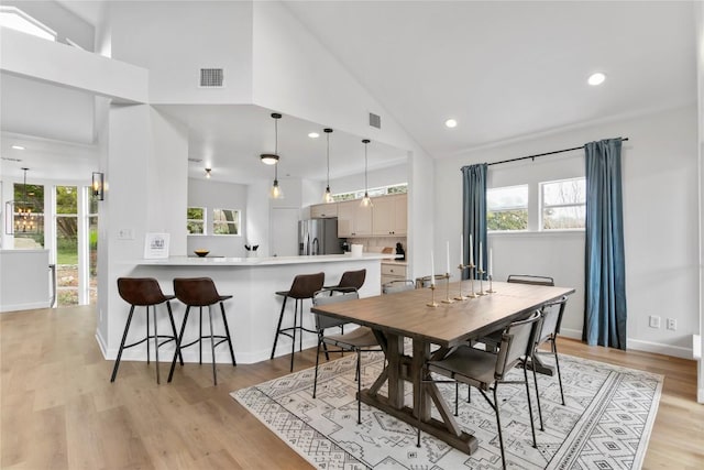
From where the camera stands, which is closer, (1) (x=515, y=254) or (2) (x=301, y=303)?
(2) (x=301, y=303)

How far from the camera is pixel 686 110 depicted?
3.51 metres

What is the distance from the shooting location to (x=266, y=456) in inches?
76.5

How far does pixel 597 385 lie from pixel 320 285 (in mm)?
2623

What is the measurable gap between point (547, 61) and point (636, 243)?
2.28 metres

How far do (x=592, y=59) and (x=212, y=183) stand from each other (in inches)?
295

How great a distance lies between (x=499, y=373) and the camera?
5.97ft

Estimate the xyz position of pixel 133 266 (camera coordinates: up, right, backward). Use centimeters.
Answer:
(-33, -223, -339)

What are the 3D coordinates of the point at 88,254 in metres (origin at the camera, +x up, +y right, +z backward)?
(-0.47, -6.21, -7.81)

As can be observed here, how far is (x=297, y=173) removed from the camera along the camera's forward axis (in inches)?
279

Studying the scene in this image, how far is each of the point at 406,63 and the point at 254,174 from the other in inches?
168

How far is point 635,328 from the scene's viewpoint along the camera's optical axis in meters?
3.78

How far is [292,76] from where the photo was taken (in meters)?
3.65

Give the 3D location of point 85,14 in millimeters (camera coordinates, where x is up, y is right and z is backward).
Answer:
(2578, -3126, -3883)

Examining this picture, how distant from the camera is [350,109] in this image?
4.30 metres

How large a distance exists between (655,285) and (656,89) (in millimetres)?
2084

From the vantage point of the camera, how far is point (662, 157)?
362cm

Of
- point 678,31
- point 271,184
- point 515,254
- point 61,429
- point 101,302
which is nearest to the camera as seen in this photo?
point 61,429

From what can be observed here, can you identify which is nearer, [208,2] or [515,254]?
[208,2]

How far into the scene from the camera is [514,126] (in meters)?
4.43

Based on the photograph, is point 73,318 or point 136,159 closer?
point 136,159

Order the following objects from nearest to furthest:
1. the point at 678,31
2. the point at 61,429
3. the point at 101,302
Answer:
the point at 61,429 → the point at 678,31 → the point at 101,302

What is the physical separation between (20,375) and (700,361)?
5842mm
